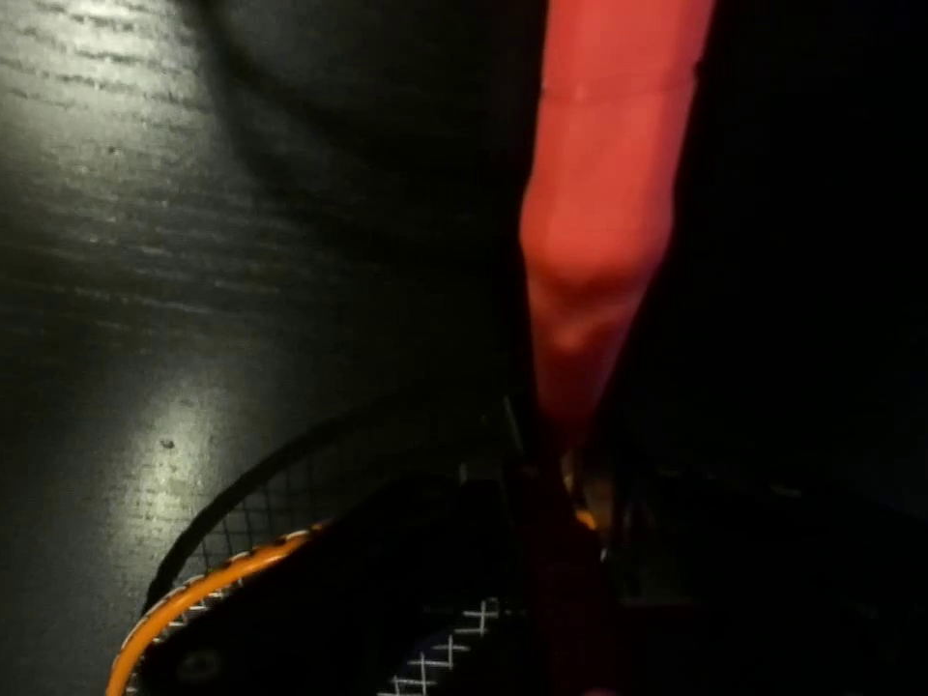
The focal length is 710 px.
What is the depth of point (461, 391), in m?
0.19
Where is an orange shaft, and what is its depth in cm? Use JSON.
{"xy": [621, 56], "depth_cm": 12.4}
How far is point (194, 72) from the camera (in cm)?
15.2
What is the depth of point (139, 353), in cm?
18.9
